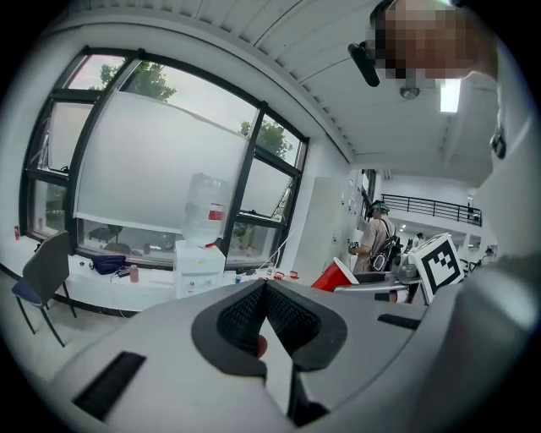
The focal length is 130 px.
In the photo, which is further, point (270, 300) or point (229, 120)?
point (229, 120)

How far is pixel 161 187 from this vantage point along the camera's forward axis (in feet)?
3.148

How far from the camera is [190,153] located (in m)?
1.058

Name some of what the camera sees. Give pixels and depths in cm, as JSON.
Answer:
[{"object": "cup", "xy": [334, 275], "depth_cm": 17.0}]

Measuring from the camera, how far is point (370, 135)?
1652 millimetres

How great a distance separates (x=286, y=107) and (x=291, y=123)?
31.8 cm

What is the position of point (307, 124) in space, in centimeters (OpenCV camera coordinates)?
(57.3, -139.2, 165.0)

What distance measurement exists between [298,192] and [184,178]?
1501 mm

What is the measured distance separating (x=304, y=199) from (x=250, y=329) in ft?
5.946

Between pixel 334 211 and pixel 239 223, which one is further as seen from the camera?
pixel 239 223

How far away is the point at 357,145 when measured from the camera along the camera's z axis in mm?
2060

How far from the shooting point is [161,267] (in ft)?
3.261

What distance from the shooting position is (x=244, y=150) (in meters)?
1.355

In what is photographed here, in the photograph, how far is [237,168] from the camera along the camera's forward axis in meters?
1.381

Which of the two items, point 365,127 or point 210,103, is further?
point 365,127

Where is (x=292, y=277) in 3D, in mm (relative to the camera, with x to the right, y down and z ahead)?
(276, 753, 1459)

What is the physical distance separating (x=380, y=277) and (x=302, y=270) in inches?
61.43

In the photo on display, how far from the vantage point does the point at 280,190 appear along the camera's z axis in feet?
6.228
